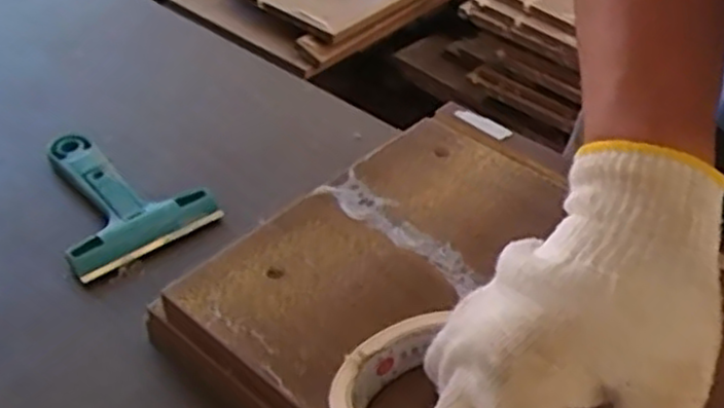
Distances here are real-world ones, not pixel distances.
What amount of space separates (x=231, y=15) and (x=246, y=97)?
734 millimetres

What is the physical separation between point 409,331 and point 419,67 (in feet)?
3.922

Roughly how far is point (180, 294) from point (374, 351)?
0.113 m

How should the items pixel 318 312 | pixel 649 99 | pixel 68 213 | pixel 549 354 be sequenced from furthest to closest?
pixel 68 213 > pixel 318 312 > pixel 649 99 > pixel 549 354

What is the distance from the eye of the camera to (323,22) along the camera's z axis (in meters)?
1.295

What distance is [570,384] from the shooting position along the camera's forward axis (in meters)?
0.269

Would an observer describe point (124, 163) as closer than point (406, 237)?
No

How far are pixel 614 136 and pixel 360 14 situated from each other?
3.536 ft

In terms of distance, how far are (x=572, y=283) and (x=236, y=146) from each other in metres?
0.366

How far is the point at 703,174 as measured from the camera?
287mm

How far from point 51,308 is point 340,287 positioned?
0.182 meters

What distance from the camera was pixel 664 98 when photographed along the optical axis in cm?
29.7

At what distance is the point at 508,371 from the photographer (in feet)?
0.891

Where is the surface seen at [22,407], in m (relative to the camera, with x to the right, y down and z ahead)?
(-0.180, 0.108, 0.410)

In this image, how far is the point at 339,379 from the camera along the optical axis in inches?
13.24

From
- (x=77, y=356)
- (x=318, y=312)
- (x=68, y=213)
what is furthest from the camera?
(x=68, y=213)

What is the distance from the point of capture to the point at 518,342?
0.274m

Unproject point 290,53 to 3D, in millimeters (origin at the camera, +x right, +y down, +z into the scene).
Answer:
(-118, -247, 1271)

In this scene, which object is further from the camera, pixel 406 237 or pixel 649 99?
pixel 406 237

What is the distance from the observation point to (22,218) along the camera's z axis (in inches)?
20.47

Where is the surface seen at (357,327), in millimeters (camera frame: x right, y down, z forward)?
(-2, 62, 385)

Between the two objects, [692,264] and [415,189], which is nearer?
[692,264]

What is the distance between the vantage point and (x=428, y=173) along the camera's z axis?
1.598 feet
